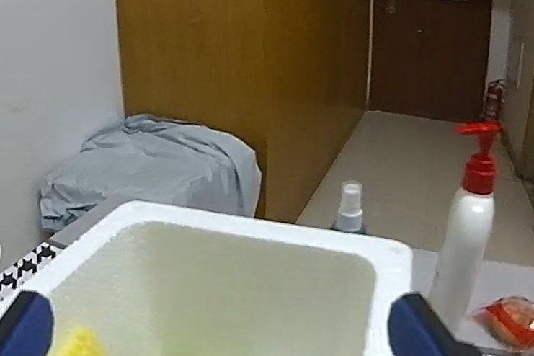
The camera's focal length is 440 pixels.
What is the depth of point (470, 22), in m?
3.05
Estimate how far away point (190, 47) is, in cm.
147.1
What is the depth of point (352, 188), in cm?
36.8
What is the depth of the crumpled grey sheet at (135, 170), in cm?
142.8
